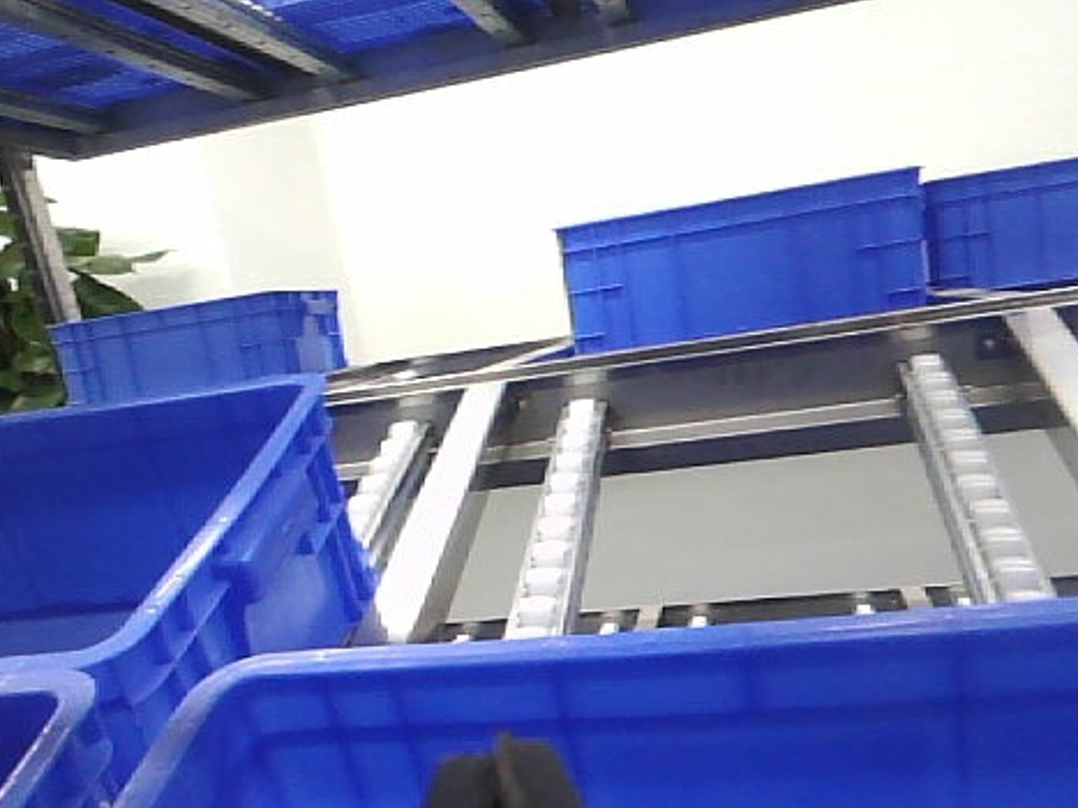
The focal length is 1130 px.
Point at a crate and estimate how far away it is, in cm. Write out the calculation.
Pixel: (834, 250)
Opposite edges: (570, 291), (921, 236)
Size in pixels = sqrt((921 - 570)^2 + (291 - 236)^2) = 355 px
Real size ≈ 41.6 cm
Distance from the camera = focal length * real size / size in pixels = 1130 * 41.6 / 355 = 132.4 cm
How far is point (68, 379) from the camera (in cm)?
188.0
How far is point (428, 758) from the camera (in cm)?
45.4
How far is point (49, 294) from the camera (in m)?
2.091
